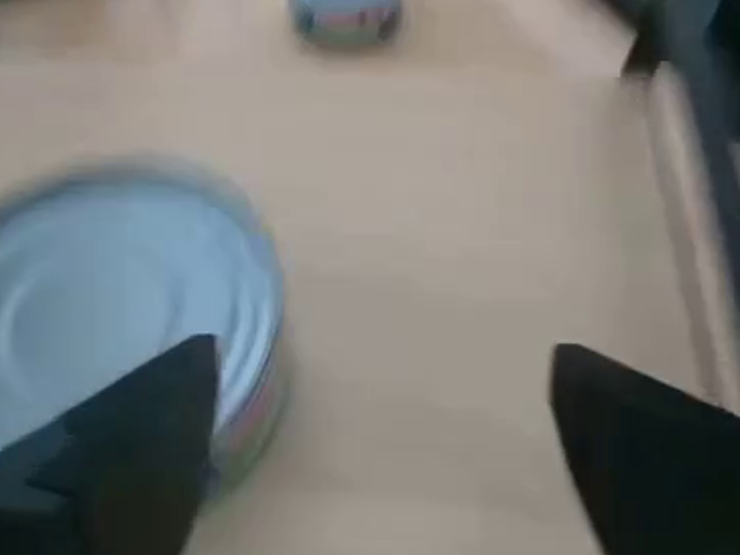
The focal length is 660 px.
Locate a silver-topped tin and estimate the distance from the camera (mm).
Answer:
(84, 340), 134 mm

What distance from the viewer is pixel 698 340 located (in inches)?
6.61

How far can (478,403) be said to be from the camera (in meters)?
0.16

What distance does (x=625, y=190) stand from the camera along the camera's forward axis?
0.643 feet

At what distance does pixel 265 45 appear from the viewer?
464 millimetres

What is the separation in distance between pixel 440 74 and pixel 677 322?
0.374 ft

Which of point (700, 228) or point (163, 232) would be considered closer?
point (163, 232)

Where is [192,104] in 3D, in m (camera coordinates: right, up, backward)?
(-0.062, 0.060, -0.221)

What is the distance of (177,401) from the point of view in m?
0.08

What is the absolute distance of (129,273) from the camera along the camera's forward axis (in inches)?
5.53

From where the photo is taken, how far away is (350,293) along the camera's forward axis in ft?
0.58

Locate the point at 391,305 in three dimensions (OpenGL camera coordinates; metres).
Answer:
(0.005, -0.007, -0.176)

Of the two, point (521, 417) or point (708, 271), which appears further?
point (708, 271)

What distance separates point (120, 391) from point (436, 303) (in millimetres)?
109

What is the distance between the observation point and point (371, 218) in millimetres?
193

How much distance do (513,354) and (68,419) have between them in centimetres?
11.9

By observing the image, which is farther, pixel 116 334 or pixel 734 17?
pixel 734 17

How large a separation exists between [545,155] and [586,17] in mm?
328
